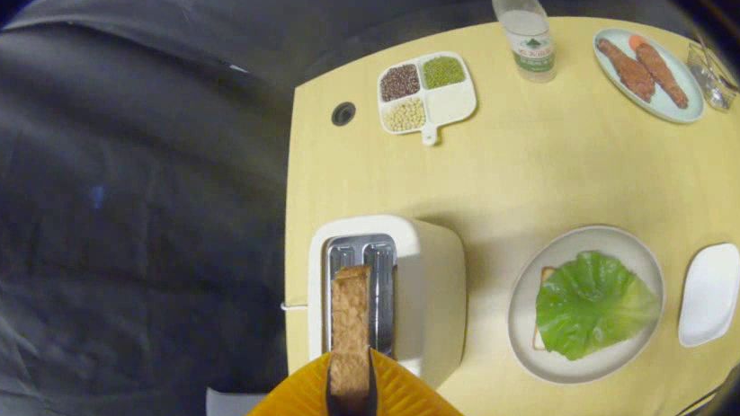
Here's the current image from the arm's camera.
(1) What's the range from the camera to the round grey plate near x=564, y=357?
Solution: 25.4 centimeters.
(2) Relative to the leafy greens near x=592, y=304, how far back does the yellow table near x=536, y=176 sit?
Solution: 9.2 centimeters.
(3) Of the two, the surface at x=172, y=402 and the white toaster near x=429, y=284, which one is farther back?
Solution: The surface at x=172, y=402.
(4) Which is closer to the camera if you compare the surface at x=555, y=74 and the surface at x=275, y=34?
Solution: The surface at x=555, y=74.
(5) What's the distance to the surface at x=424, y=276 from the camera position?
Solution: 22.1 centimeters.
(6) If you measured from the camera, would the surface at x=234, y=370 or the surface at x=450, y=100 be closer?
Solution: The surface at x=450, y=100.
(7) Can you tell how far the surface at x=529, y=291 is from the camera?
Solution: 30.0 centimeters.
(8) Find the real distance, not the image one, between the white toaster near x=429, y=284 and the round grey plate near x=564, y=357.
Solution: 23.1 centimeters.
